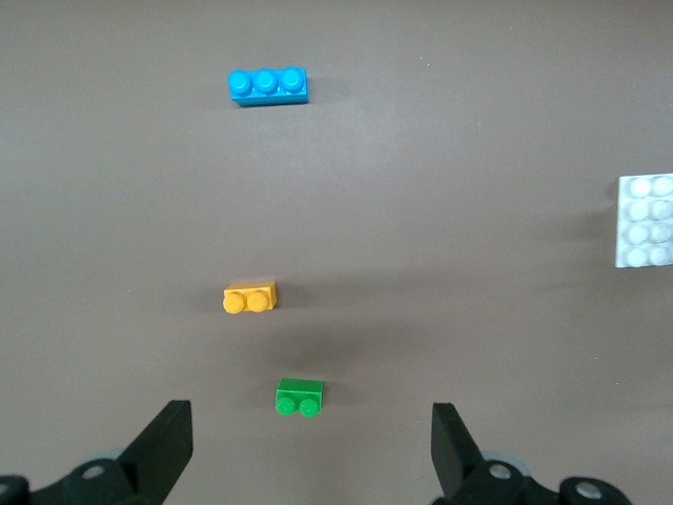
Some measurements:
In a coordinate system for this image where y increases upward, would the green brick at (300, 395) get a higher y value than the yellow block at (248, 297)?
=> No
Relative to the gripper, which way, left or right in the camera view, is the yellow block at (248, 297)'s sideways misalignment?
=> Left
